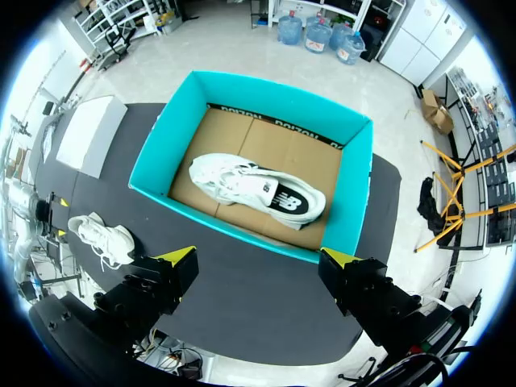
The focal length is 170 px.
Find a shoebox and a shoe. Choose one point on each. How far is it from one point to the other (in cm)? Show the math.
Shoebox: pixel (348, 216), depth ~ 28.2 cm
Shoe: pixel (255, 187), depth ~ 29.9 cm
Difference in the image plane ~ 17.8 cm
Depth difference = 29.9 - 28.2 = 1.7 cm
Straight-line distance = sqrt(difference in the image plane**2 + depth difference**2) = sqrt(17.8**2 + 1.7**2) = 17.9 cm
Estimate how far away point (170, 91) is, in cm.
137.8
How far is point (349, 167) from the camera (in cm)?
33.8
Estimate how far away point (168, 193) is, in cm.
39.2
